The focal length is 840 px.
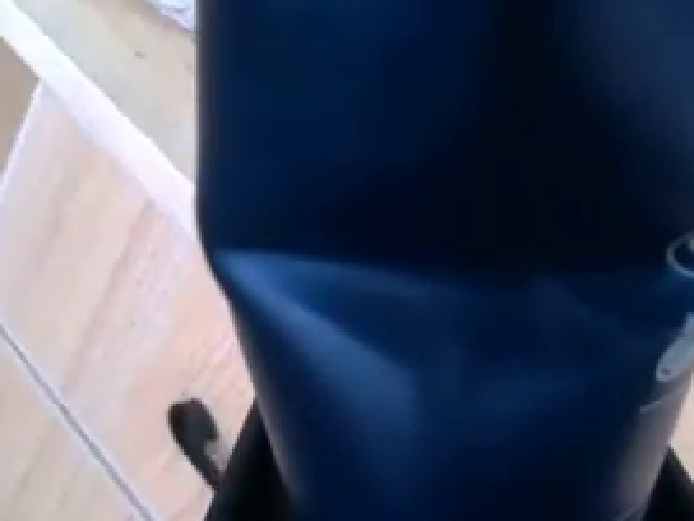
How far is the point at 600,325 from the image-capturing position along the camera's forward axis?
0.05m

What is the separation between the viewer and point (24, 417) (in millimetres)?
437

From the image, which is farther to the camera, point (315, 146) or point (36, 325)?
point (36, 325)

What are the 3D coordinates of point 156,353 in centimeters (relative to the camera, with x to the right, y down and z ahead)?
(-8.3, 4.1, 37.0)

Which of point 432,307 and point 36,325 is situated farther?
point 36,325

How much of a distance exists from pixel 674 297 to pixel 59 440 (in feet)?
1.35

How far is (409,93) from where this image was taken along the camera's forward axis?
47 mm

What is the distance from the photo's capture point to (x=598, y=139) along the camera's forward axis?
47 mm

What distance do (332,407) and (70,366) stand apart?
38.0cm

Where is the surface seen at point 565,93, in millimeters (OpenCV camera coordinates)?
(12, -9, 46)

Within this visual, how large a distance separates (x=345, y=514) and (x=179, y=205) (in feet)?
1.02

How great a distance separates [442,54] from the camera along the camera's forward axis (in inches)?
1.79

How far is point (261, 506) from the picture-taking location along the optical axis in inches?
3.37

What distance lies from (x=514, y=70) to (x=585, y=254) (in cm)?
1.2

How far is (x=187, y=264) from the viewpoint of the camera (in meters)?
0.35

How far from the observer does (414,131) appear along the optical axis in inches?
1.87

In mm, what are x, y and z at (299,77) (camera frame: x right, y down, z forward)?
(-3, -10, 48)

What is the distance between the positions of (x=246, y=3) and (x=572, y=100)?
0.02 meters

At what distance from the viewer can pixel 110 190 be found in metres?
0.38

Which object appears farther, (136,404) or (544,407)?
(136,404)

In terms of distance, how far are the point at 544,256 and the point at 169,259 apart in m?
0.32
